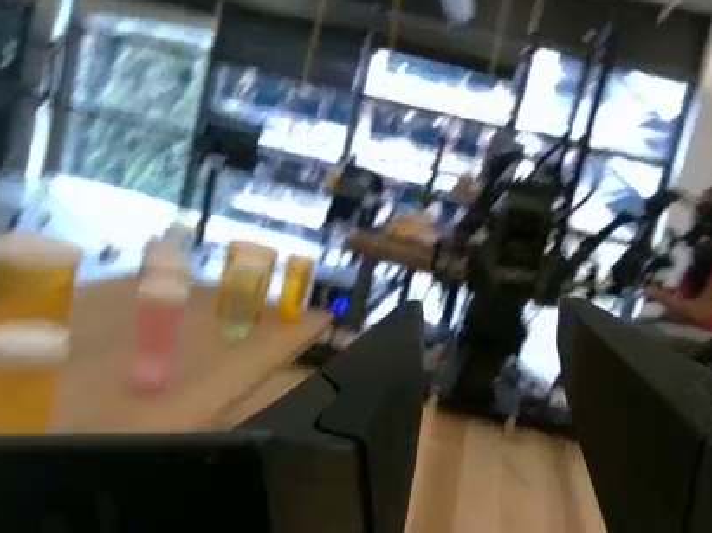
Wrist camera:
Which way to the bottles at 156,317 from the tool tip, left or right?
Left.

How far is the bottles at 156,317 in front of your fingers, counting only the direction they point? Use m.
0.19 meters.

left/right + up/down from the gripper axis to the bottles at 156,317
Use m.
Left by 0.17 meters, then down by 0.10 meters.

